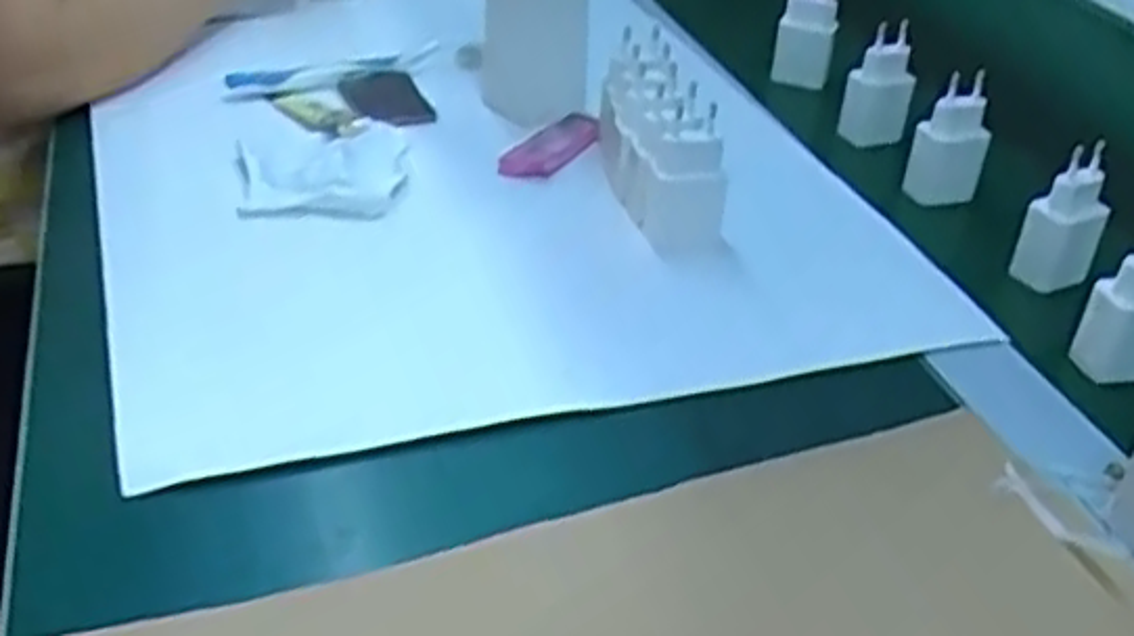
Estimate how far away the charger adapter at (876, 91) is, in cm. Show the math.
Edges: (903, 20), (875, 147)
Physical span ≈ 8.8 cm
Span in pixels = √((903 - 875)² + (147 - 20)²) = 130 px
Focal length ≈ 1190 px
Depth = focal length × physical span / span in pixels = 1190 × 8.8 / 130 = 80.6 cm
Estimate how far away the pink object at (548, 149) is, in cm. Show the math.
Edges: (504, 176), (595, 118)
Physical span ≈ 6.6 cm
Span in pixels = √((595 - 504)² + (176 - 118)²) = 108 px
Depth = focal length × physical span / span in pixels = 1190 × 6.6 / 108 = 72.7 cm
